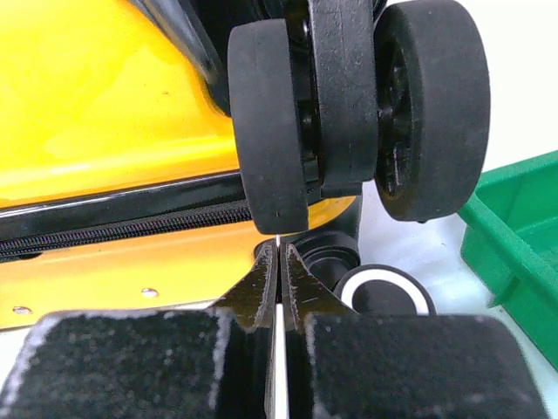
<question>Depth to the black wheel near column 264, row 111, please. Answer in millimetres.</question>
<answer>It's roughly 75mm from the lens.</answer>
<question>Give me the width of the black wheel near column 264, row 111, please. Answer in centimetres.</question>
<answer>Roughly 1.4cm.</answer>
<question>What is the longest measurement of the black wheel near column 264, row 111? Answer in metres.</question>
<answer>Best guess, 0.049m.</answer>
